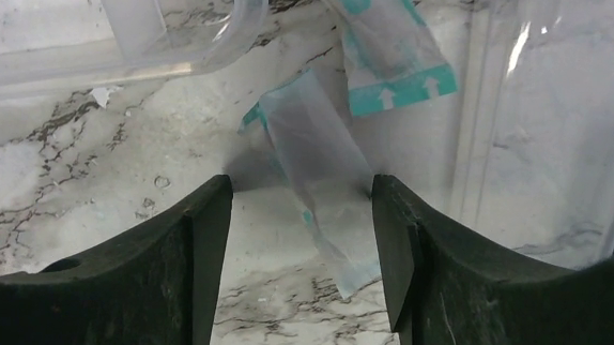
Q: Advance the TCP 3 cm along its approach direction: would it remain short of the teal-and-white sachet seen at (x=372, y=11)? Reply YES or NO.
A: NO
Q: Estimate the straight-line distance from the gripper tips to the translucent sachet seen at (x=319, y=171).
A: 0.8 cm
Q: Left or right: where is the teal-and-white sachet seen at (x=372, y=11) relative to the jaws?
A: Right
